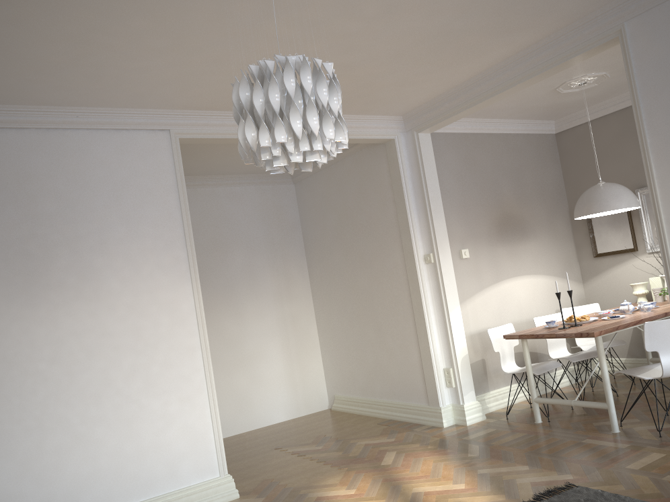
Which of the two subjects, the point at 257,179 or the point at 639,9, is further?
the point at 257,179

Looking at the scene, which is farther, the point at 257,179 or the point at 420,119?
the point at 257,179

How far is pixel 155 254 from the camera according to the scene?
4152 millimetres

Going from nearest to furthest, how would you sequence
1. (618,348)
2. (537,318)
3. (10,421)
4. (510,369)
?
(10,421), (510,369), (537,318), (618,348)

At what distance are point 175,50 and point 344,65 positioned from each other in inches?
45.0

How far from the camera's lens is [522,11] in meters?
3.55

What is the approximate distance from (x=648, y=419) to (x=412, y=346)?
1.97 metres

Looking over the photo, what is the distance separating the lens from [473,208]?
5.82 m

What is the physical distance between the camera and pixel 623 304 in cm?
504

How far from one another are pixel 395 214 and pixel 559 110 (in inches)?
83.2

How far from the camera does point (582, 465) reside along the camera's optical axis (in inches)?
147

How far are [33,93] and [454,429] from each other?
4043 millimetres

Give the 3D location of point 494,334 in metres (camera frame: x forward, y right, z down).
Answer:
(5.30, 1.41, 0.74)

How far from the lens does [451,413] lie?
527 cm

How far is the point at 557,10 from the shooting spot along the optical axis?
3630 mm

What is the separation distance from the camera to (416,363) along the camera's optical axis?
550 cm

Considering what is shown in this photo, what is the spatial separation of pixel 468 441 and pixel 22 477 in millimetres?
3117

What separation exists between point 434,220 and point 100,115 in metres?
2.87

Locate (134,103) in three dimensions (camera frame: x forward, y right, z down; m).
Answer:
(4.03, -1.35, -0.99)

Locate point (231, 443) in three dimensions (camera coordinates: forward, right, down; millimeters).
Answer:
(5931, -1038, 1921)

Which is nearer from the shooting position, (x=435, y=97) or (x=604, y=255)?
(x=435, y=97)

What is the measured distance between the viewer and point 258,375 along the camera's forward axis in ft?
21.4

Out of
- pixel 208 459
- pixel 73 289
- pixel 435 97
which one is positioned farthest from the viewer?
pixel 435 97
